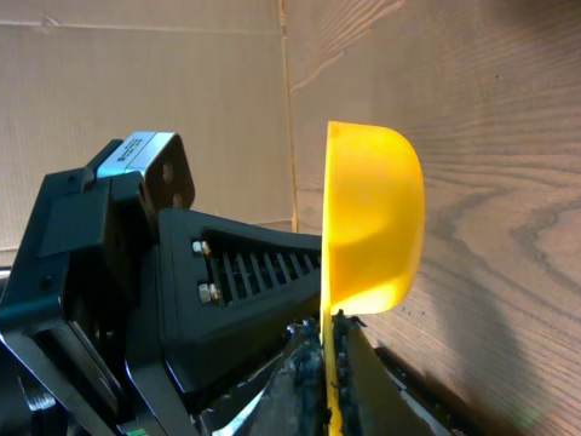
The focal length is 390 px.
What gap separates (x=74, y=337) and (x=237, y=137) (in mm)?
726

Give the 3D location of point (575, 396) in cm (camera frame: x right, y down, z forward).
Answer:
(17.6, 11.1, 23.0)

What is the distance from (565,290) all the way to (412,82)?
235mm

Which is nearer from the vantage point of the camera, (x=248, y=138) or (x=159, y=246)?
(x=159, y=246)

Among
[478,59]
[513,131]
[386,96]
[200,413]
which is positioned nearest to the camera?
[200,413]

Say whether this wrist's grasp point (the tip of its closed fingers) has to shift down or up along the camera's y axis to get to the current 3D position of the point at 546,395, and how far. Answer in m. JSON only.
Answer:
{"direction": "down", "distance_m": 0.085}

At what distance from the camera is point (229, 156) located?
79.0 centimetres

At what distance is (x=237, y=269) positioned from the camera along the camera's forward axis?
0.146 m

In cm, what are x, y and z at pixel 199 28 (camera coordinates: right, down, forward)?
(-17.3, -36.2, 75.8)

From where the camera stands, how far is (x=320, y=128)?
0.654 metres

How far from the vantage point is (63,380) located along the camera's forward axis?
0.096 metres

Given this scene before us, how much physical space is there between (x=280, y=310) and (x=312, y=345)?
0.038 m

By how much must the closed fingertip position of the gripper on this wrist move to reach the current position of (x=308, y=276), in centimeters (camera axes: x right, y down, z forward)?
(0.0, -1.4, 4.0)

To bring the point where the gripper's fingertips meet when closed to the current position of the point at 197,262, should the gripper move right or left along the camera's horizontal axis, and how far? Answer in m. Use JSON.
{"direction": "left", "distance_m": 0.035}

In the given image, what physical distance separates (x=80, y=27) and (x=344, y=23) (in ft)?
1.586

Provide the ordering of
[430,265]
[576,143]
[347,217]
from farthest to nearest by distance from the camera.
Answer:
[430,265] → [576,143] → [347,217]

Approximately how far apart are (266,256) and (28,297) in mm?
77

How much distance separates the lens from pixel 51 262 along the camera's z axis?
9.4 centimetres

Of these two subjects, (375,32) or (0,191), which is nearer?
(375,32)

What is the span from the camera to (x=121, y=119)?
735mm

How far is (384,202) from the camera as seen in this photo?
102 millimetres

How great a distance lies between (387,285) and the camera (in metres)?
0.104

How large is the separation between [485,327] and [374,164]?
26.0cm

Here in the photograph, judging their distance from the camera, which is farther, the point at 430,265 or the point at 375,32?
the point at 375,32

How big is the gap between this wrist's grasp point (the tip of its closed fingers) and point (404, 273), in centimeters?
3.3

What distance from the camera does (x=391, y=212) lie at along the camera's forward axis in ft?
0.335

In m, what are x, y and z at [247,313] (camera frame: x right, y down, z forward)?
(-0.012, 0.028, 0.117)
